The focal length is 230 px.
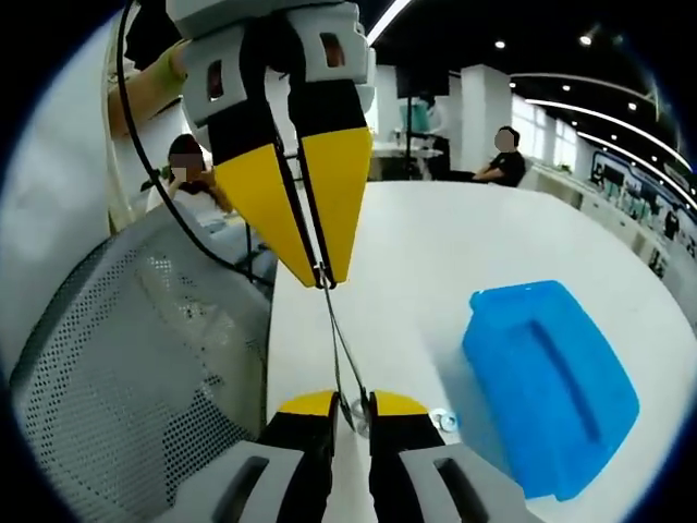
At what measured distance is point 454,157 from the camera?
3576mm

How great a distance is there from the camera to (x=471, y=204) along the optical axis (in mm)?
498

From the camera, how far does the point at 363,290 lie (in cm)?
25.1

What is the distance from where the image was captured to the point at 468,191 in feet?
1.989

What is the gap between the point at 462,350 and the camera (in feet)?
0.587

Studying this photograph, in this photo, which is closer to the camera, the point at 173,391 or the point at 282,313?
the point at 173,391

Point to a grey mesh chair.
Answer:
[143, 361]

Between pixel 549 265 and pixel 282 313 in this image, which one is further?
pixel 549 265

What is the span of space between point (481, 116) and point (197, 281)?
4207mm

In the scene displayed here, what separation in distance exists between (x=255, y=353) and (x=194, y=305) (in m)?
0.074

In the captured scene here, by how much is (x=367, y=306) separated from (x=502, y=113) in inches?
173.52

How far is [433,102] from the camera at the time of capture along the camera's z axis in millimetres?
1748

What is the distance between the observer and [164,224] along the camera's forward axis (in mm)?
143

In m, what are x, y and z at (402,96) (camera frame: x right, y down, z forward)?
(0.409, -1.485, 1.383)

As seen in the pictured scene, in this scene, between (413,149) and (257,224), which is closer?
(257,224)

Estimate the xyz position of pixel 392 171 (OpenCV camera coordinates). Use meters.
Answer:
(0.476, -1.264, 2.439)

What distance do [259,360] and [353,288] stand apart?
0.126 meters

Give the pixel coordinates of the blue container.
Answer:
(550,381)

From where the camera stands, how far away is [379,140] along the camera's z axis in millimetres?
3420
